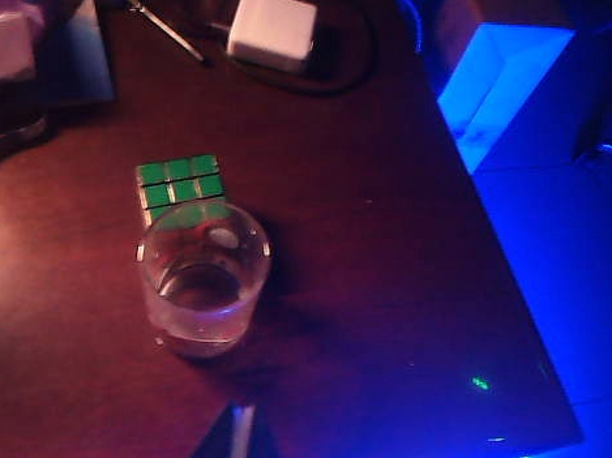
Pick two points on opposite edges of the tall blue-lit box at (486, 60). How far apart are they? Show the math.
True size ≈ 14.7 cm
Edge pixels: (435, 23), (530, 93)
Size in the image = √((530 − 435)² + (93 − 23)²) = 118 px
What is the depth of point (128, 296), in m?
0.436
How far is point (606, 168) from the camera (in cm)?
164.8
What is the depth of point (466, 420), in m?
0.430
